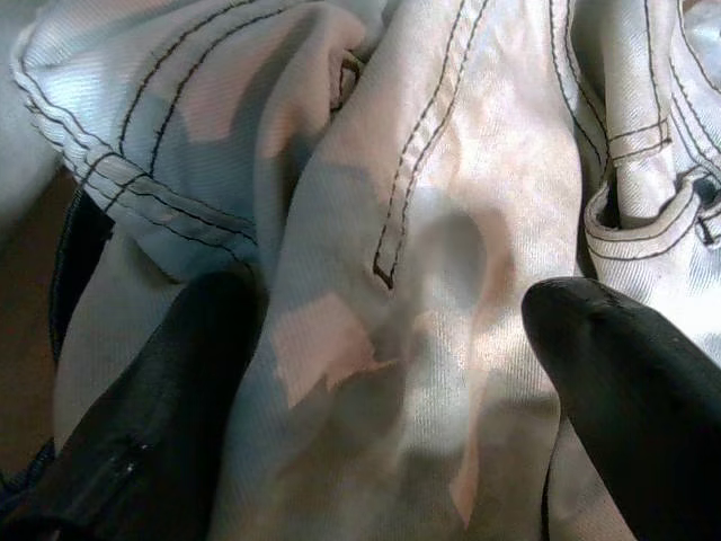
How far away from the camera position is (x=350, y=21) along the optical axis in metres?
0.100

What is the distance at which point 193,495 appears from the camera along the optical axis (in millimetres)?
62

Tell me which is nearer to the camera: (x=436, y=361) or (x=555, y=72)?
(x=436, y=361)

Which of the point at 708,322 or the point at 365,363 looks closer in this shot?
the point at 365,363

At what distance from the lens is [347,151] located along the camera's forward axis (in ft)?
0.283

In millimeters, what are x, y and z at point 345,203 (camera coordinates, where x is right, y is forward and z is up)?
(-3, 85, 11)

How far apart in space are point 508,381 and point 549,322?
24 mm

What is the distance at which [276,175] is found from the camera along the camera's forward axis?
8.6 cm

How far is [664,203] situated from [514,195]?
4.3cm

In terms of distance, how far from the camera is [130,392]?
6.2cm

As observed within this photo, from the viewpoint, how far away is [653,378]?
65 mm

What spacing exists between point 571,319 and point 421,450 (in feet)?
0.125

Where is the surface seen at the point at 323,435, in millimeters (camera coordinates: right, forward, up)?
(-6, 77, -29)

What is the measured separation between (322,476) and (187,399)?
1.09 inches

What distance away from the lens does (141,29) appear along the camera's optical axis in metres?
0.087

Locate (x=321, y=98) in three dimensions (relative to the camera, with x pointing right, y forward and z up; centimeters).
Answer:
(-0.7, 9.0, 3.3)

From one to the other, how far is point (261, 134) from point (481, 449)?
8.5 centimetres

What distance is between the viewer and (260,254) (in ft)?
0.292

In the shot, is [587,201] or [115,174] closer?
[115,174]

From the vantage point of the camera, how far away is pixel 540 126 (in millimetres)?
125
